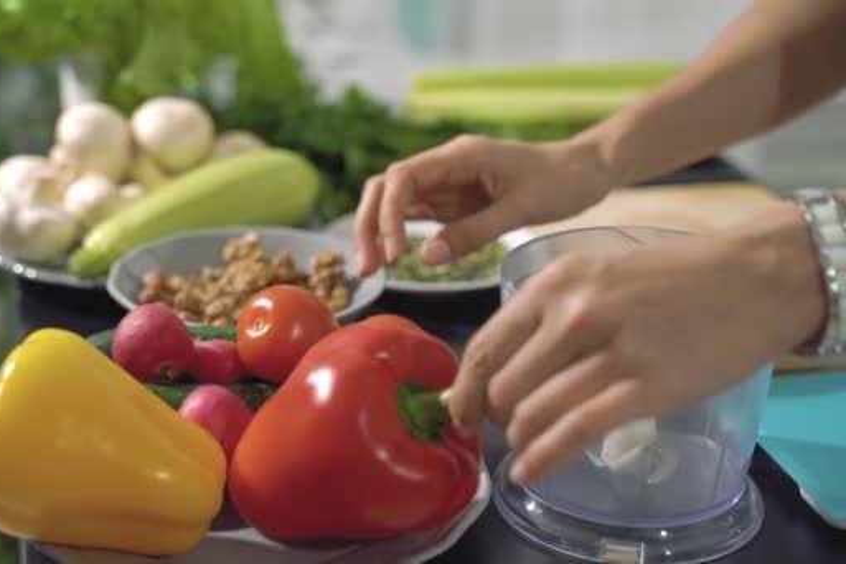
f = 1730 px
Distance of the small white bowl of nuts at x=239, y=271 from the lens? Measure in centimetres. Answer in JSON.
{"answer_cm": 88.7}
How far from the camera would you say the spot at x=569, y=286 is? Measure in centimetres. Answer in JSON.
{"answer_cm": 57.8}
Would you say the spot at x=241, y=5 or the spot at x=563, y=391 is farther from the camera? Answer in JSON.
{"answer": "spot at x=241, y=5"}
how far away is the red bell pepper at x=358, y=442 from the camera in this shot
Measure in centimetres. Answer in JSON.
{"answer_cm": 65.1}
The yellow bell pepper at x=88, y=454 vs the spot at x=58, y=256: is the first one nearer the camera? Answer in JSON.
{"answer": true}
